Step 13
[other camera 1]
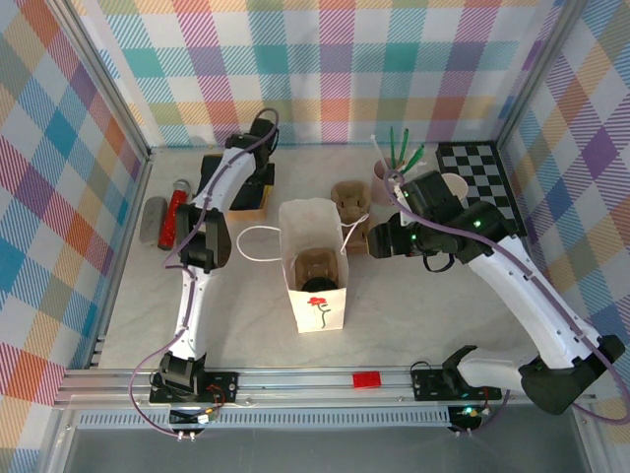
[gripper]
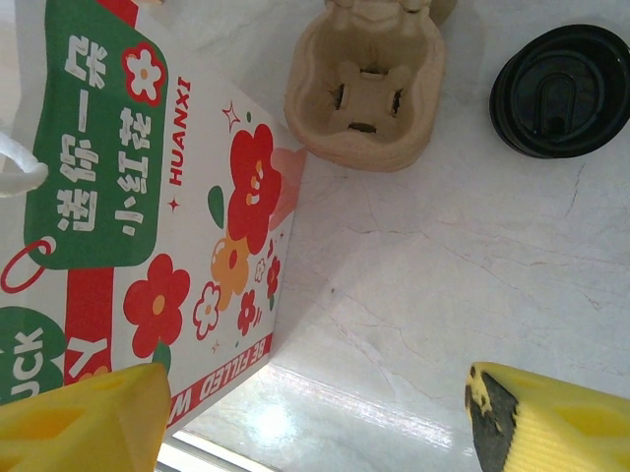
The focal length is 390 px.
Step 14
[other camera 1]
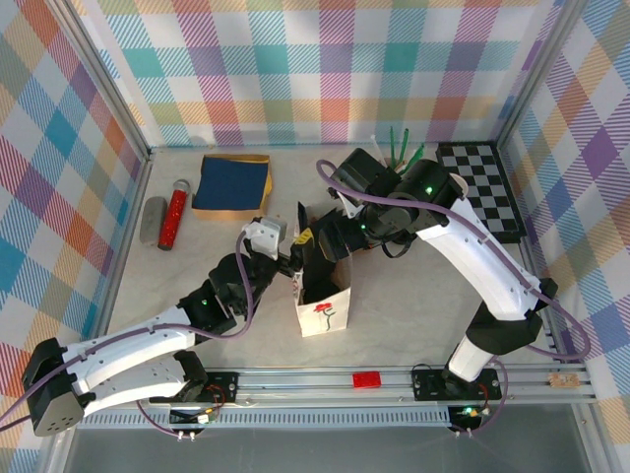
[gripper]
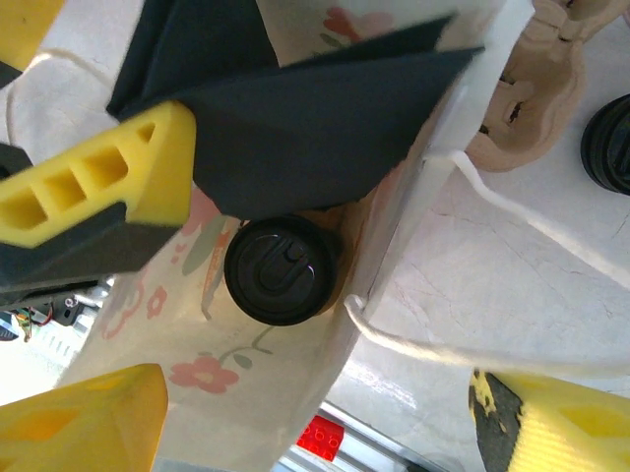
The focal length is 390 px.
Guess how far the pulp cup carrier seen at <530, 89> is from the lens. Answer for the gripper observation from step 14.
33.2 cm
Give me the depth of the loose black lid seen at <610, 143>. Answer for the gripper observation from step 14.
33.4 cm
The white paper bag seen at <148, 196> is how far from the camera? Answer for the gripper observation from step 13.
16.7 cm
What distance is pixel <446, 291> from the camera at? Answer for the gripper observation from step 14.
39.9 cm
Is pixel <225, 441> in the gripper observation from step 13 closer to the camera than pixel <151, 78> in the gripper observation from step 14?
no
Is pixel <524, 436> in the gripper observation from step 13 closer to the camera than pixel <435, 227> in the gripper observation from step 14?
yes
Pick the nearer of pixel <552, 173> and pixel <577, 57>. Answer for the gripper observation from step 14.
pixel <577, 57>
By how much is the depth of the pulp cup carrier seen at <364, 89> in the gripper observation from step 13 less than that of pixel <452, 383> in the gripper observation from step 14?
9.6 cm
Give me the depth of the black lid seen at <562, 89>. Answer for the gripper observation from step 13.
28.8 cm
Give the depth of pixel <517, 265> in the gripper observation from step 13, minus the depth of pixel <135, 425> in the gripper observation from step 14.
23.6 cm
